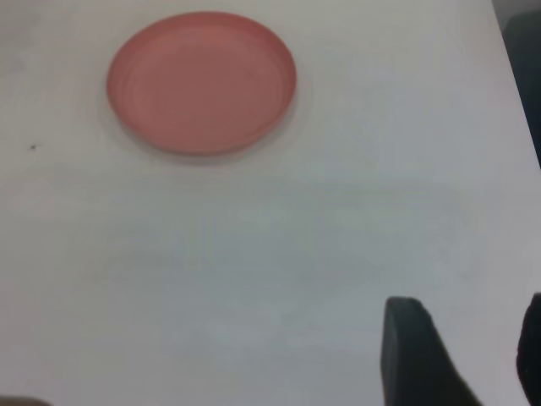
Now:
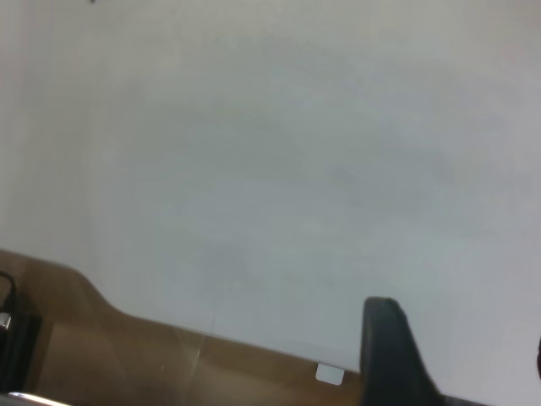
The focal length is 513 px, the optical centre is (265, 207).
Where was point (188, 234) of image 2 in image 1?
[146, 337]
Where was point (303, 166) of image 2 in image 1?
[246, 251]
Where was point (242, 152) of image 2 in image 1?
[187, 249]
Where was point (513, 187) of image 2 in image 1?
[438, 234]
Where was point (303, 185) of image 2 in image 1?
[250, 268]
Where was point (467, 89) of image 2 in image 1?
[377, 159]
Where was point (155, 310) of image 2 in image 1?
out of view
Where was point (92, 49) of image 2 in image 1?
[35, 184]
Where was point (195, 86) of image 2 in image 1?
[136, 199]
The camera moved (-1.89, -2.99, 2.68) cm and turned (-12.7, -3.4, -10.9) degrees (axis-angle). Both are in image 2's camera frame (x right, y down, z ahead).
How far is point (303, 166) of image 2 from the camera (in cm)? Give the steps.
In image 1: (246, 251)
Lens distortion: small
With the camera's turn undone = (246, 251) rotated by (12.7, 3.4, 10.9) degrees = (279, 136)
Shift in y = 136 - 166 = -30 px
Pixels from centre = 136 - 207 = -71 px
Depth = (focal length × move down - pixels from centre × move ahead) / shift = (513 × (-2.99) - (-71) × 2.68) / (-30) = (-1533.87 - (-190.28)) / (-30) = -1343.59 / (-30) = 44.8 cm
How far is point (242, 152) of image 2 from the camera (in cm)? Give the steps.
In image 1: (187, 249)
Lens distortion: small
With the camera's turn undone = (187, 249) rotated by (12.7, 3.4, 10.9) degrees = (222, 123)
Shift in y = 123 - 152 = -29 px
Pixels from centre = 123 - 207 = -84 px
Depth = (focal length × move down - pixels from centre × move ahead) / shift = (513 × (-2.99) - (-84) × 2.68) / (-29) = (-1533.87 - (-225.12)) / (-29) = -1308.75 / (-29) = 45.1 cm
